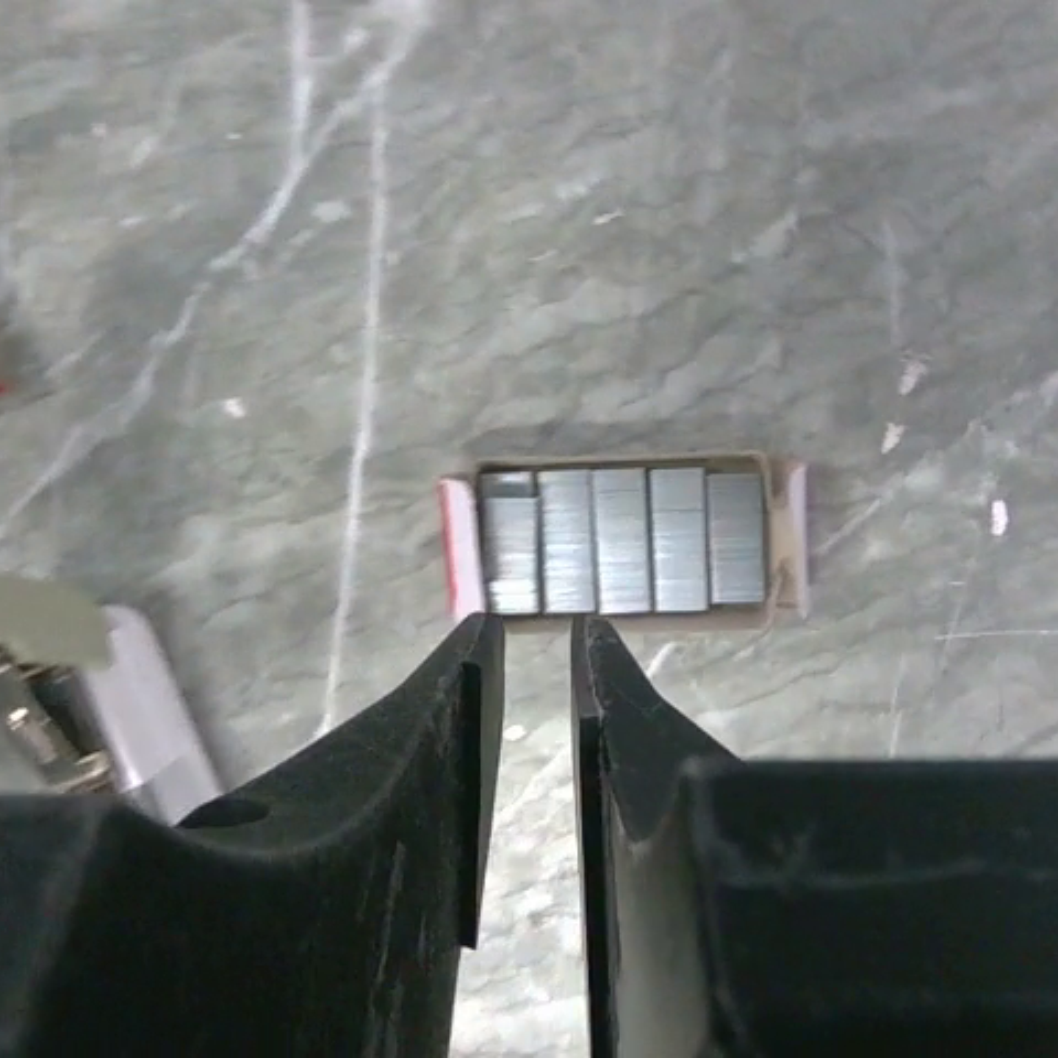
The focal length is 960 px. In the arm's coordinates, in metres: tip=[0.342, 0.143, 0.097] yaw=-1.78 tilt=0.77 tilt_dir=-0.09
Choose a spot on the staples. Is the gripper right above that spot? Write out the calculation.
Staples: at (624, 541)
Going straight down, the gripper lands at: (590, 567)
Error right in the picture: about 0.009 m
Error up in the picture: about 0.007 m
Picture right, in the arm's axes = (cos(yaw), sin(yaw)) = (cos(-1.78), sin(-1.78)) = (-0.208, -0.978)
Picture up, in the arm's axes = (-sin(yaw), cos(yaw)) = (0.978, -0.208)
Move = error right * picture right + error up * picture up = 0.009 * (-0.208, -0.978) + 0.007 * (0.978, -0.208) = (0.005, -0.010) m
Goal = tip + move = (0.342, 0.143) + (0.005, -0.010) = (0.347, 0.133) m
Distance to move = sqrt(0.005^2 + (-0.010)^2) = 0.011 m
Lined up (within 0.02 m)? 0.011 < 0.02, so yes
